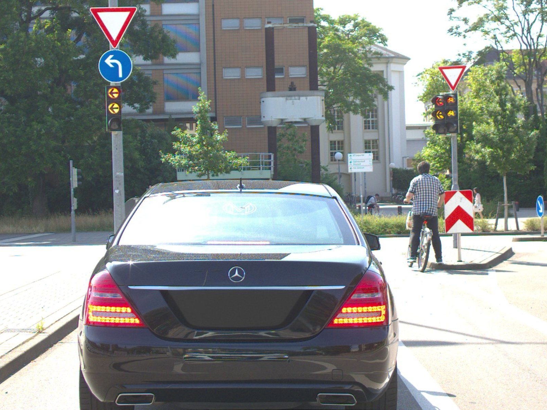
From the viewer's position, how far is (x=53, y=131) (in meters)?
58.1

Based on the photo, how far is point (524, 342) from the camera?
1133 centimetres

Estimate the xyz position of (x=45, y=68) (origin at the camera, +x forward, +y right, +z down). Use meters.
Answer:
(58.02, -11.31, -6.73)

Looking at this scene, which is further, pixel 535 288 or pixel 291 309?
pixel 535 288

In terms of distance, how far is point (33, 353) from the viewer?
9709mm

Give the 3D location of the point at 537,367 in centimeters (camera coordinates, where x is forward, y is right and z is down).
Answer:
(978, 221, 135)

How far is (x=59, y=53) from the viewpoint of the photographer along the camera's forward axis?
58.3 metres

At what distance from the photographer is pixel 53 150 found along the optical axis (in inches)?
2292

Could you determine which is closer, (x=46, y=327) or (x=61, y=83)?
(x=46, y=327)

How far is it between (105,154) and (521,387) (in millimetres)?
52302

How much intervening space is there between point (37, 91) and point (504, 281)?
4811cm

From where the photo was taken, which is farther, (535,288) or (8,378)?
(535,288)

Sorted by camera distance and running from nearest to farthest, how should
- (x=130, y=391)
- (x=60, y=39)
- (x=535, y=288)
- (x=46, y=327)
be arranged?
(x=130, y=391) < (x=46, y=327) < (x=535, y=288) < (x=60, y=39)

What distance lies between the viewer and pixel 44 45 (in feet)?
188

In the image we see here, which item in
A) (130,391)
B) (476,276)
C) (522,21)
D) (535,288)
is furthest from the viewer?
(522,21)

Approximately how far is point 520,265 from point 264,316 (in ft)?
51.5

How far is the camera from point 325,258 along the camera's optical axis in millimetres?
6108

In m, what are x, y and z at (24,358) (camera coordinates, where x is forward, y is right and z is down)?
(9.42, -2.00, 1.23)

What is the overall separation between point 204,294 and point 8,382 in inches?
127

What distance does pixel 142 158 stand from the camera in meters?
61.9

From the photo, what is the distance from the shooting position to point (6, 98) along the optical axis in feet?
230

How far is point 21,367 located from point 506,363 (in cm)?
406

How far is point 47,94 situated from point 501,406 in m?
54.6
